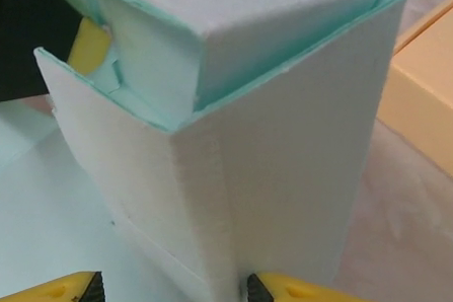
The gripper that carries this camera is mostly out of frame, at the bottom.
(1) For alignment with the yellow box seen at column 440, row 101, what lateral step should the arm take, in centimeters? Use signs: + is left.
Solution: -15.0
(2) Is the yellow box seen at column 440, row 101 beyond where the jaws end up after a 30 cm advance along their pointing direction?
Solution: no
